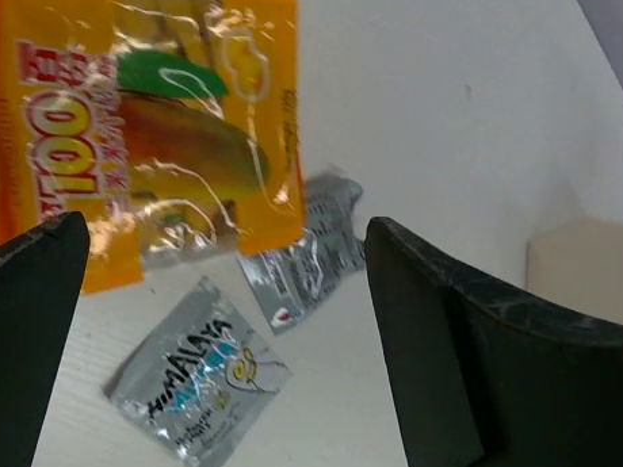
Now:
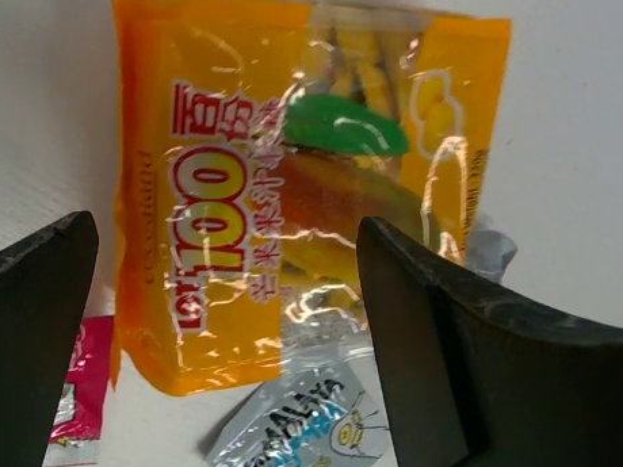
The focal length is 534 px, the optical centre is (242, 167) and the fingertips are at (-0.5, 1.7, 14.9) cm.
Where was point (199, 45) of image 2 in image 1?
[34, 11]
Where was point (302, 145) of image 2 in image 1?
[135, 91]
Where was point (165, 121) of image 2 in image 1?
[14, 72]
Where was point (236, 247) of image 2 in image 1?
[89, 173]
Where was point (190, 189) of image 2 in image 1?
[43, 127]
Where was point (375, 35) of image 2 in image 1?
[184, 3]
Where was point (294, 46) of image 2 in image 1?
[113, 11]
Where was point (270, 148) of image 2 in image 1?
[107, 93]
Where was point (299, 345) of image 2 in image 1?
[158, 255]
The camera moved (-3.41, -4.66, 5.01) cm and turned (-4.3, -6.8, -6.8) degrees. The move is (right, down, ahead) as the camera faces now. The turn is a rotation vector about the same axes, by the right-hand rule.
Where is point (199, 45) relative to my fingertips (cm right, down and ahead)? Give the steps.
In image 1: (34, 11)
Lens distortion: small
Without the rotation = (34, 11) rotated by (4.3, 6.8, 6.8) degrees = (121, -47)
Parallax in y = -47 - 45 = -92 px
Pixels from centre = -47 - 167 = -214 px
Depth = (focal length * move down - pixels from centre * move ahead) / parallax = (534 * (-4.66) - (-214) * 5.01) / (-92) = (-2488.44 - (-1072.14)) / (-92) = -1416.3 / (-92) = 15.4 cm
Right of the camera = (x - centre x) * depth / focal length = (199 - 242) * 15.4 / 534 = -1.2 cm
Down from the camera = (y - centre y) * depth / focal length = (45 - 167) * 15.4 / 534 = -3.5 cm
Offset = (right, down, depth) - fingertips = (-1.2, -3.5, 15.4) - (-0.5, 1.7, 14.9) = (-0.7, -5.2, 0.5) cm
Is that point where the fingertips would close? no
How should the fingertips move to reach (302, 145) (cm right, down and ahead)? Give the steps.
In image 1: (135, 91)
Lens distortion: small
Without the rotation = (135, 91) rotated by (4.3, 6.8, 6.8) degrees = (211, 43)
Parallax in y = 43 - 145 = -102 px
Pixels from centre = 43 - 167 = -124 px
Depth = (focal length * move down - pixels from centre * move ahead) / parallax = (534 * (-4.66) - (-124) * 5.01) / (-102) = (-2488.44 - (-621.24)) / (-102) = -1867.2 / (-102) = 18.3 cm
Right of the camera = (x - centre x) * depth / focal length = (302 - 242) * 18.3 / 534 = 2.1 cm
Down from the camera = (y - centre y) * depth / focal length = (145 - 167) * 18.3 / 534 = -0.8 cm
Offset = (right, down, depth) - fingertips = (2.1, -0.8, 18.3) - (-0.5, 1.7, 14.9) = (2.6, -2.5, 3.4) cm
Is that point where the fingertips would close? no
